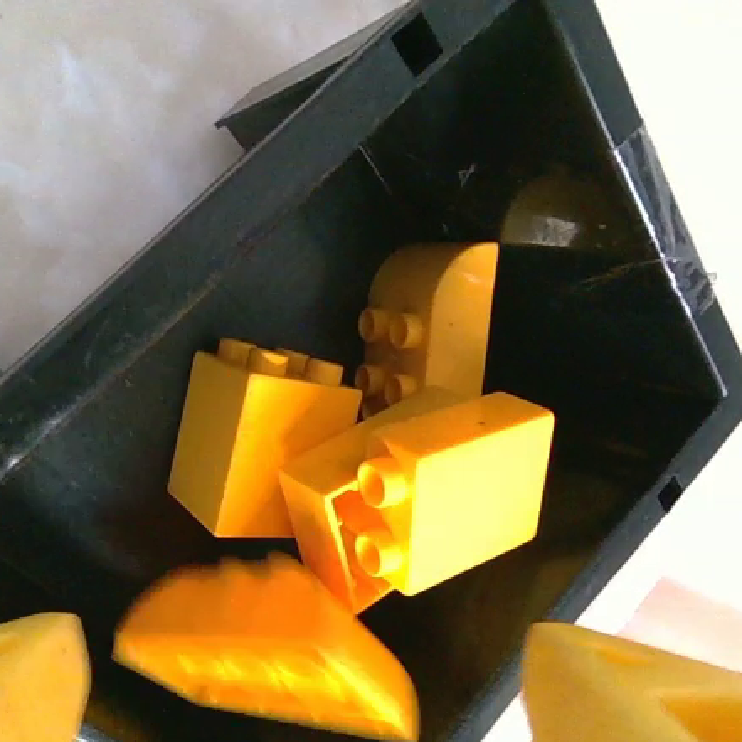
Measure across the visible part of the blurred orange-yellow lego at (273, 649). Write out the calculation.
True span ≈ 3.5 cm
Endpoints: (260, 717), (291, 559)
Span in pixels = √((291 - 260)² + (717 - 559)²) = 161 px
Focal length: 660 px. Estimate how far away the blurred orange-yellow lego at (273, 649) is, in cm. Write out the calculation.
Distance from the camera = focal length × true span / span in pixels = 660 × 3.5 / 161 = 14.3 cm
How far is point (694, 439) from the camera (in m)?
0.15
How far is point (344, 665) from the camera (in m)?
0.13
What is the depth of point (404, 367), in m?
0.17
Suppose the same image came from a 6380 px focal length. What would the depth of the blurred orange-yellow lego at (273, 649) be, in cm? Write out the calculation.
Distance from the camera = focal length × true span / span in pixels = 6380 × 3.5 / 161 = 138.7 cm
